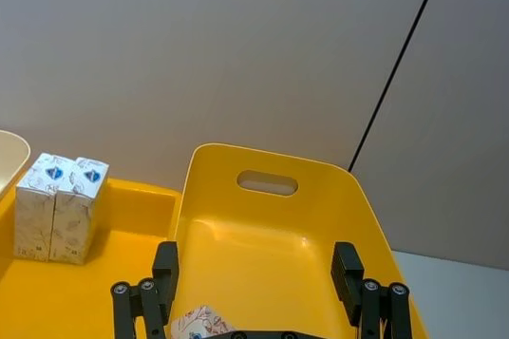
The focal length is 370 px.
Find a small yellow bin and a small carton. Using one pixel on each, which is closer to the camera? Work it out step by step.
Small yellow bin: pixel (255, 248), depth: about 49.1 cm
Small carton: pixel (81, 191), depth: about 35.4 cm
Comparison: 35.4 < 49.1
Answer: small carton
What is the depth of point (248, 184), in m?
0.489
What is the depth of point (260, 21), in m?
0.374
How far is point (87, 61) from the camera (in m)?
0.403
